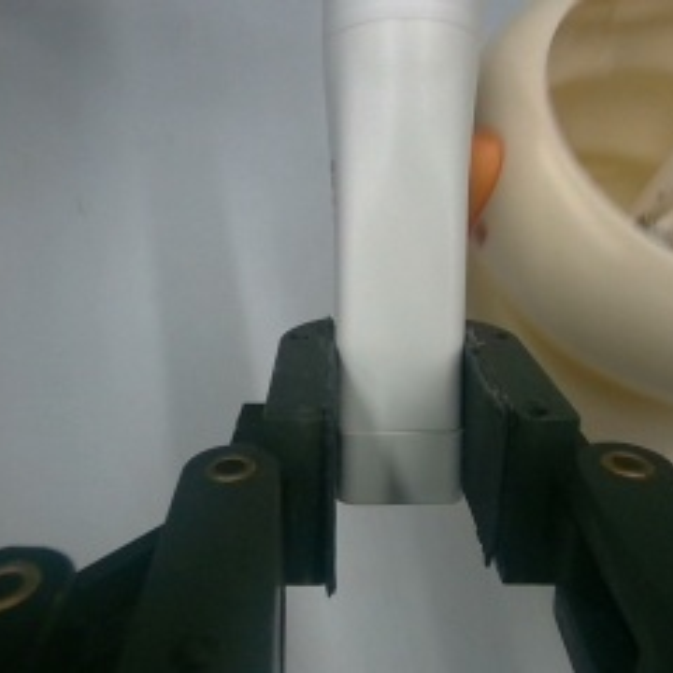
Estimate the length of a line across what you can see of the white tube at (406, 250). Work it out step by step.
Physical size: about 1.8 cm
Edge pixels: (340, 250), (464, 250)
Size in the image = 464 - 340 = 124 px
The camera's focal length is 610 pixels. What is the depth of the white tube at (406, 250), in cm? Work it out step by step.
Distance from the camera = focal length * physical size / size in the image = 610 * 1.8 / 124 = 8.9 cm
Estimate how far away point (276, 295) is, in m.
0.202
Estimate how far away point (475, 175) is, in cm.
10.9
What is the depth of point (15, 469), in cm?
18.1
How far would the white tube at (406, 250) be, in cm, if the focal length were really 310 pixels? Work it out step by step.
Distance from the camera = focal length * physical size / size in the image = 310 * 1.8 / 124 = 4.5 cm
